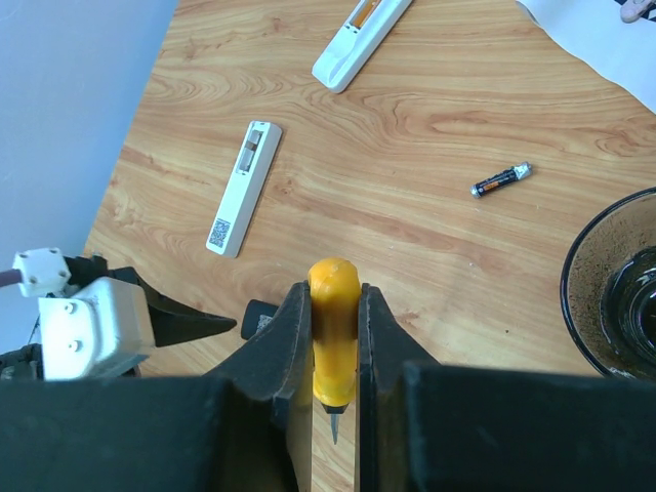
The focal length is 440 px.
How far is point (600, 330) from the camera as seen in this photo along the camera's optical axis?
0.185 m

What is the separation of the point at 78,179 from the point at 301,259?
51.8 cm

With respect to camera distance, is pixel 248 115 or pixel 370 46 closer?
pixel 370 46

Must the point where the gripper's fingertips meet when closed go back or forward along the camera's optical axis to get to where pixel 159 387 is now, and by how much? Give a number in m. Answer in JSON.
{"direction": "back", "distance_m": 0.115}

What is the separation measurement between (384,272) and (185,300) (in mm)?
271

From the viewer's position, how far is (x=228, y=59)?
0.584m

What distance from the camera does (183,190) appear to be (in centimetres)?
57.3

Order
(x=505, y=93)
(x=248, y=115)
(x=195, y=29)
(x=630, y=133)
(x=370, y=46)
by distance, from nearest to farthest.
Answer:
(x=630, y=133) < (x=505, y=93) < (x=370, y=46) < (x=248, y=115) < (x=195, y=29)

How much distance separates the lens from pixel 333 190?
413 mm

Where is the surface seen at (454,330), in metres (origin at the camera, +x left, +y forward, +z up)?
(-0.090, 0.310, -0.060)

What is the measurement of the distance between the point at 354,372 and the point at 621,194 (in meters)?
0.219

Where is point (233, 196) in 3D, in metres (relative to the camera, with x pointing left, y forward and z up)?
(0.101, 0.471, 0.053)

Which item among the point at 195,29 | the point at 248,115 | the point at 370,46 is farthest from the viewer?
the point at 195,29

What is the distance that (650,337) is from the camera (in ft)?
0.769

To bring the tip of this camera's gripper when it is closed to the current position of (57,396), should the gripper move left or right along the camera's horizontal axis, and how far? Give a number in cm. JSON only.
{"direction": "left", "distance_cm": 1.7}

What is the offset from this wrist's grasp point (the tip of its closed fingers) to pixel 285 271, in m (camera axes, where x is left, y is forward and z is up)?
(0.037, 0.278, -0.007)

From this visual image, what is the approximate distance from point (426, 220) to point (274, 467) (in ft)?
0.980

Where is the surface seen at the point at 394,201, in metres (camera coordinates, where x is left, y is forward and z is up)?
(-0.055, 0.367, 0.037)

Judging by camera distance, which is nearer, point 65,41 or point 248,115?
point 248,115

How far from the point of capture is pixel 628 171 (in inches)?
10.43

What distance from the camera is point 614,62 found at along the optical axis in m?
0.280

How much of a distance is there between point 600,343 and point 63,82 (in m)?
0.780

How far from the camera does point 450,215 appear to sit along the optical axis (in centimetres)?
33.3

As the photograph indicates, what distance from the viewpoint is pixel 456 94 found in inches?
13.93

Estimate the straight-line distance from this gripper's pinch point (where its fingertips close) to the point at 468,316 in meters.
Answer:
0.190

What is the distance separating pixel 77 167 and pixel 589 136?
73.6cm

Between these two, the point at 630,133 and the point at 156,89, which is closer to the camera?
the point at 630,133
